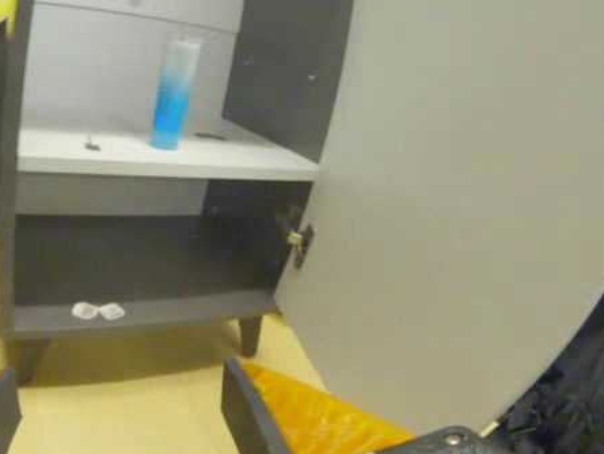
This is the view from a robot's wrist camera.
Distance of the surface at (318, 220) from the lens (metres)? Estimated at 0.560m.
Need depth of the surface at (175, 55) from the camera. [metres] That's 0.413m.
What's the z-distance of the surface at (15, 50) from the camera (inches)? The surface at (15, 50) sits about 10.0in away.
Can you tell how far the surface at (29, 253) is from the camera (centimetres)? About 50.4cm from the camera.
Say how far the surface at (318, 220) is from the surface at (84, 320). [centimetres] I'd say 31.5cm.
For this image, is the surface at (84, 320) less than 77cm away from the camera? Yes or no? yes
